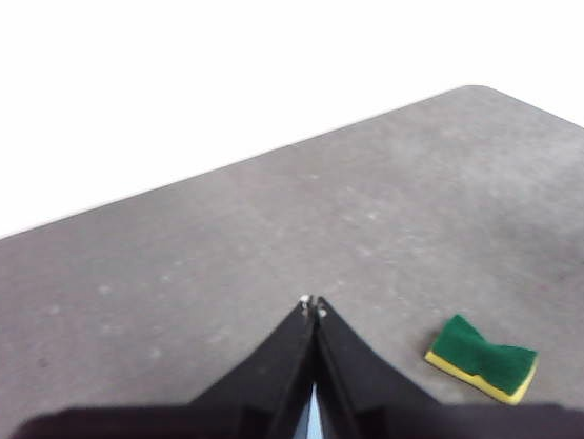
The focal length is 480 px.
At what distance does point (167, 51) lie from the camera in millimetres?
741

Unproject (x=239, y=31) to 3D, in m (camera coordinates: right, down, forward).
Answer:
(-0.085, -0.307, 0.782)

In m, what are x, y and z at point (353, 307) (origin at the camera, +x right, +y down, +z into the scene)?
(0.080, 0.116, 0.625)

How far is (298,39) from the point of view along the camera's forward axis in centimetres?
84.6

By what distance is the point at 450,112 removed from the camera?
105.5cm

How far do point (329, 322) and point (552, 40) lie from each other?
1392mm

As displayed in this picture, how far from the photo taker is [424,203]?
795mm

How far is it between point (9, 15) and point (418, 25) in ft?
2.368

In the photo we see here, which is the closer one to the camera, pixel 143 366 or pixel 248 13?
pixel 143 366

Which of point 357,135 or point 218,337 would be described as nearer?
point 218,337

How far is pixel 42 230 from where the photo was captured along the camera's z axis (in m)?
0.778

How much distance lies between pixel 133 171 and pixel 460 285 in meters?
0.552

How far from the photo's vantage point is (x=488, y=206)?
783mm

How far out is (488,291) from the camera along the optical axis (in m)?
0.638

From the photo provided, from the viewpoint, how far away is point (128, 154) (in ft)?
2.614

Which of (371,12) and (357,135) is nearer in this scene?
(371,12)

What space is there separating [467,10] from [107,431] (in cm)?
114.4
